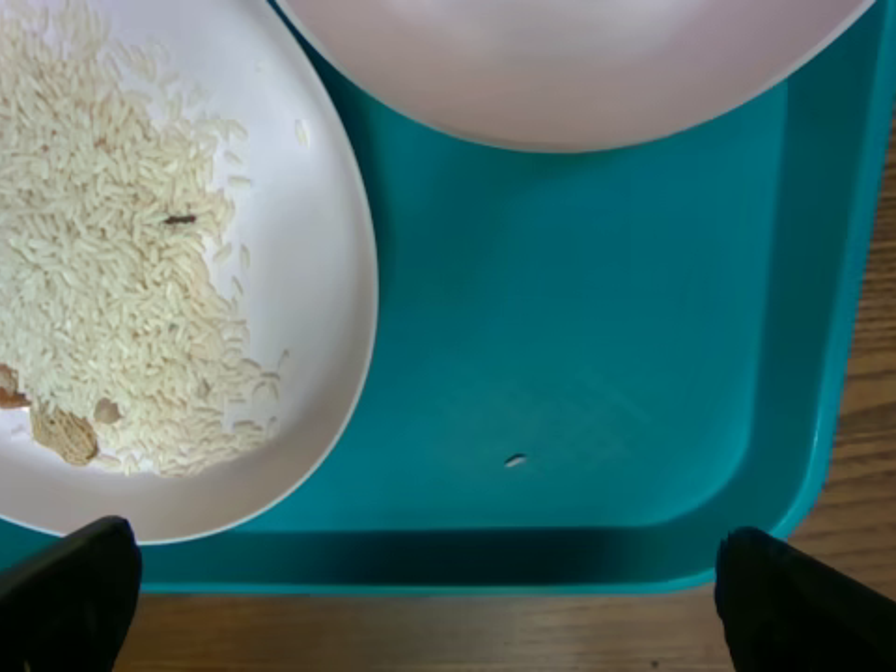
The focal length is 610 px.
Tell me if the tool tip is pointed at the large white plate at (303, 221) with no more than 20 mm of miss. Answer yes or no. No
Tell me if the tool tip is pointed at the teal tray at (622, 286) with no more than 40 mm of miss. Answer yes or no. No
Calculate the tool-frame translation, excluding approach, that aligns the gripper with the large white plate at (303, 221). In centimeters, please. Move 3.3 cm left and 2.9 cm up.
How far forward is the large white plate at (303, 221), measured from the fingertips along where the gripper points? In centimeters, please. I'd say 8.8 cm.
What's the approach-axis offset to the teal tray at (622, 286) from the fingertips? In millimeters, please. About 83 mm along the axis.
